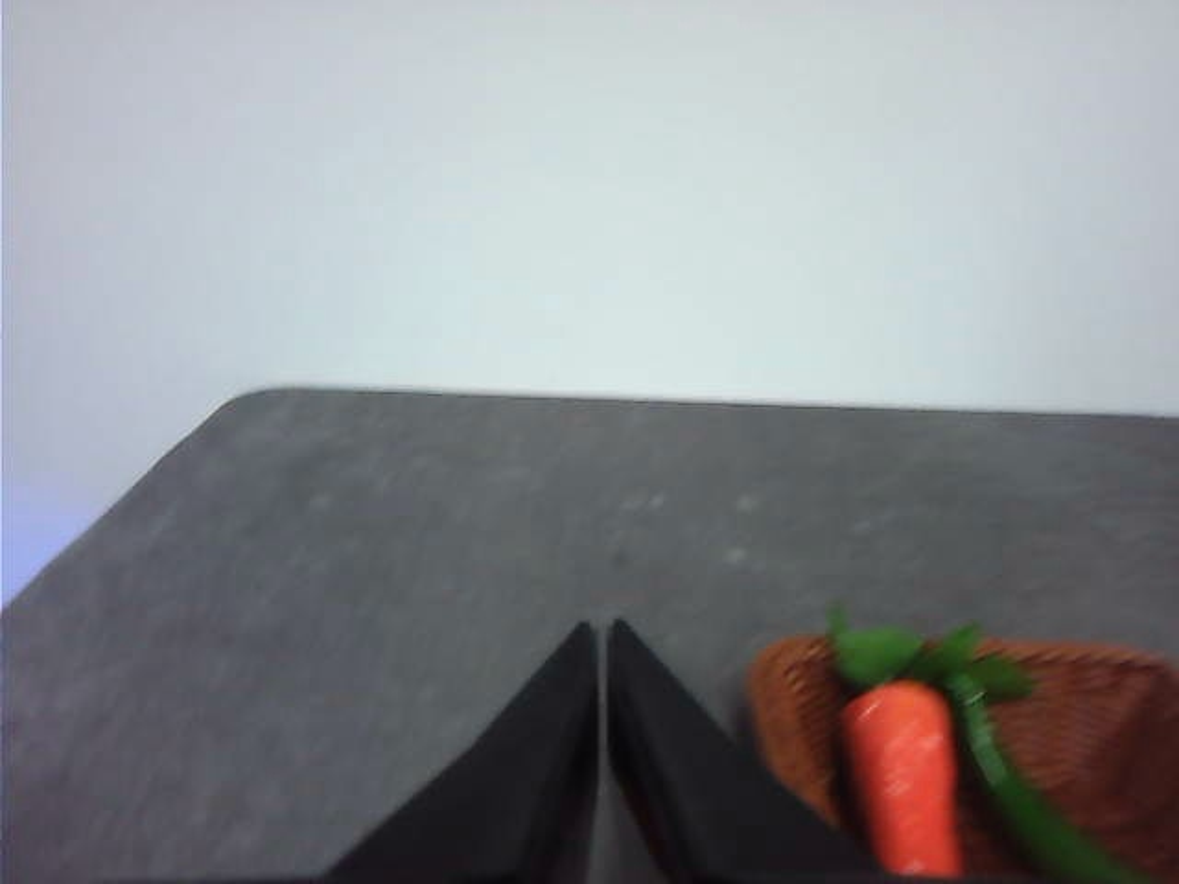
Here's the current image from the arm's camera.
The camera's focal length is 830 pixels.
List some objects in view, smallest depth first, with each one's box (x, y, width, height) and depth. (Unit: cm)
1. green vegetable: [945, 672, 205, 212], 31.9 cm
2. orange toy carrot: [842, 680, 120, 197], 32.2 cm
3. green vegetable: [829, 606, 94, 83], 36.0 cm
4. brown basket: [748, 637, 431, 247], 37.5 cm

